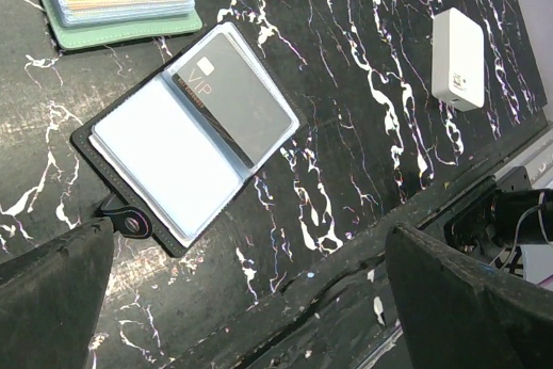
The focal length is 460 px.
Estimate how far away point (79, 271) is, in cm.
12.2
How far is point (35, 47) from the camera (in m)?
0.27
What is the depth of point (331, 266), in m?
0.39
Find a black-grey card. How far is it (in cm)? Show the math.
Location: (217, 79)
Edge pixels: (196, 53), (273, 145)
Span in pixels = √((273 − 196)² + (145 − 53)²) = 120 px
Physical span ≈ 8.6 cm
Depth = focal length × physical span / span in pixels = 460 × 8.6 / 120 = 33.0 cm
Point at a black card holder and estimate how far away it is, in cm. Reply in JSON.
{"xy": [126, 195], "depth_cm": 28.6}
